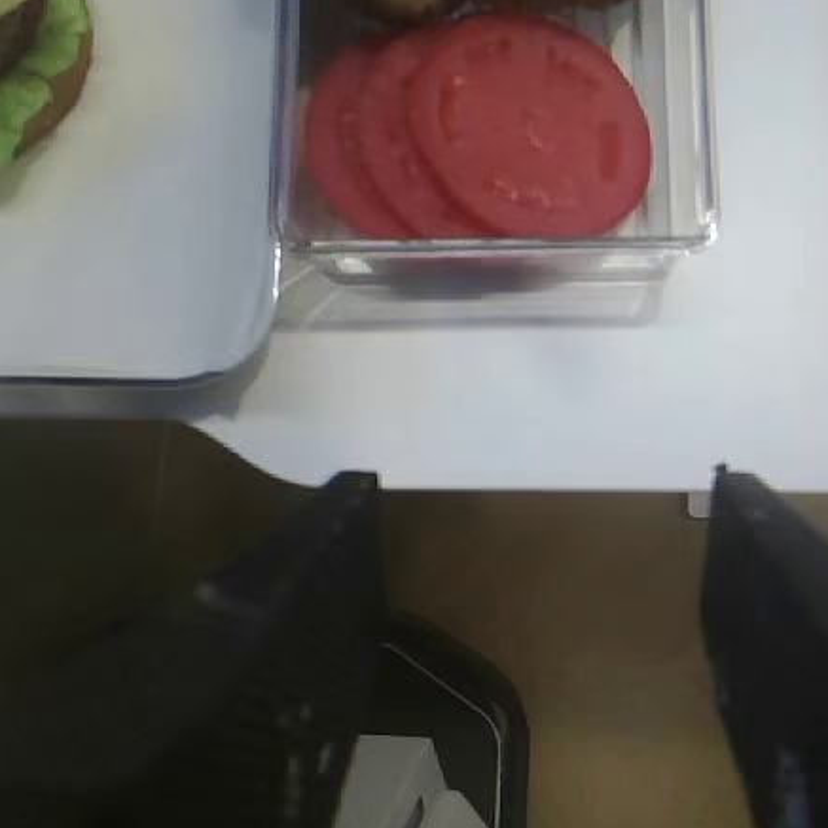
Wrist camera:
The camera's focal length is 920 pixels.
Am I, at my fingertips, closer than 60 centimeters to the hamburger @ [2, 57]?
yes

